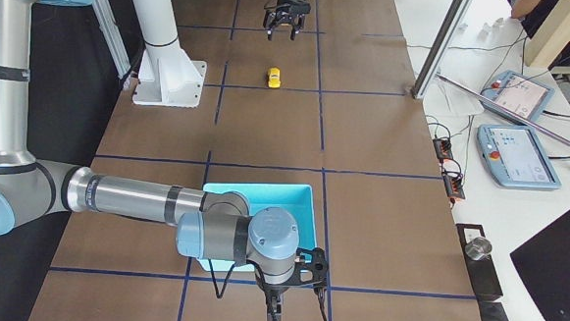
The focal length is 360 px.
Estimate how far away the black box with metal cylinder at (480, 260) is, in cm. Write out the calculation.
Physical size: about 22.7 cm
Opposite edges: (471, 224), (490, 297)
Size in the image = sqrt((490 - 471)^2 + (297 - 224)^2) = 75 px
Distance from the camera = focal length * physical size / size in the image = 360 * 22.7 / 75 = 109.0 cm
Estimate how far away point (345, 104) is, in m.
1.424
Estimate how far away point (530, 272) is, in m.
0.949
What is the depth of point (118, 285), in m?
1.012
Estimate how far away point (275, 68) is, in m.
1.502
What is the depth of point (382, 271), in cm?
103.5
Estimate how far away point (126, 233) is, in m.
1.106
